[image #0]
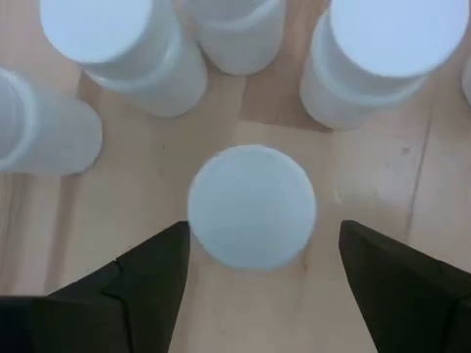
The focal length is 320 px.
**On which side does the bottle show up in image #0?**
Left.

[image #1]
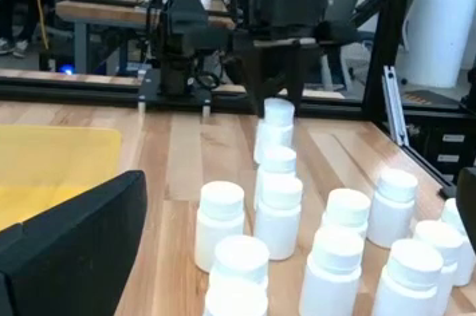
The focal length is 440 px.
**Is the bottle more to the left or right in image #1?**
Right.

